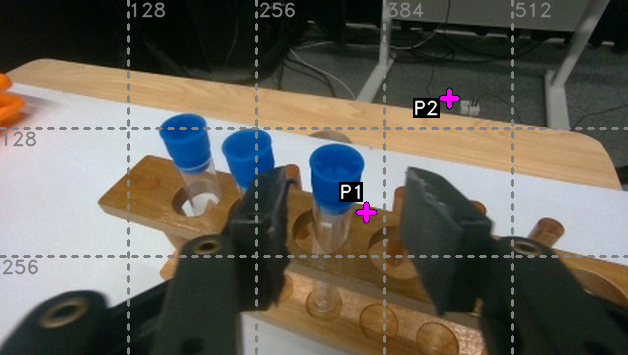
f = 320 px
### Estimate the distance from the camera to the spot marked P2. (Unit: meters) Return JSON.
{"estimate_m": 1.42}

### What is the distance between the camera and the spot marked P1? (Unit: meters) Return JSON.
{"estimate_m": 0.13}

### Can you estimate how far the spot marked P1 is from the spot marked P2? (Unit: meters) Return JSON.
{"estimate_m": 1.46}

